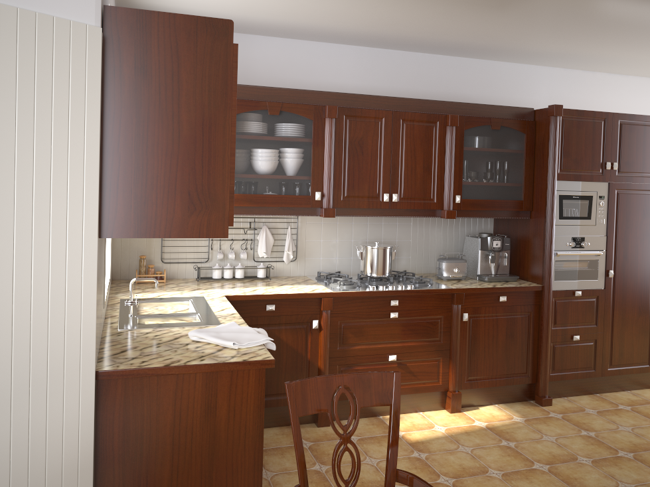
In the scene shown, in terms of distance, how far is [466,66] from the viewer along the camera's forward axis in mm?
4360

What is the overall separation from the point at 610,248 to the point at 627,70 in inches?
60.7

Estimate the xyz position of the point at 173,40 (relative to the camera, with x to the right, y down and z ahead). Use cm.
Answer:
(-52, -70, 198)

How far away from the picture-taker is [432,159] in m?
3.84

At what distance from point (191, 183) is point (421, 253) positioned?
8.70ft

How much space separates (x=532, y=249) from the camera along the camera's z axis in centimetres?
414

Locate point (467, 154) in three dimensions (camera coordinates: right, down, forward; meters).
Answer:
(0.96, -0.60, 3.92)

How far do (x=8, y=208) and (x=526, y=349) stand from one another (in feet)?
11.2

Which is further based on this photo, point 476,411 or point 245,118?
point 476,411

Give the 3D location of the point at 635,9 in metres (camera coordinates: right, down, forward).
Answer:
(1.66, -1.25, 3.07)

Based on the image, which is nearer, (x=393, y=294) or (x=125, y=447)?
(x=125, y=447)

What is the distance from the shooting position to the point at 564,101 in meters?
4.67

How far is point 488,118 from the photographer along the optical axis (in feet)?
12.9

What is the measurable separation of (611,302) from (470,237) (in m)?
1.12

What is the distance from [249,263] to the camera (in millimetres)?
3996

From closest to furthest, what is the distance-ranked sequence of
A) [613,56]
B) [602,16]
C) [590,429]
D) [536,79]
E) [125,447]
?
[125,447]
[602,16]
[590,429]
[613,56]
[536,79]

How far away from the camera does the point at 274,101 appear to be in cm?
348

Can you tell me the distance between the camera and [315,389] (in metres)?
1.61

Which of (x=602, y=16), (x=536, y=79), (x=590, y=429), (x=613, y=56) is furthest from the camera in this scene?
(x=536, y=79)

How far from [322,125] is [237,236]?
3.16ft

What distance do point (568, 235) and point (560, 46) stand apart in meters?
1.30

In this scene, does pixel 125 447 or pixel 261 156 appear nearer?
pixel 125 447

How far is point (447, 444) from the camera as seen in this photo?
3430 mm
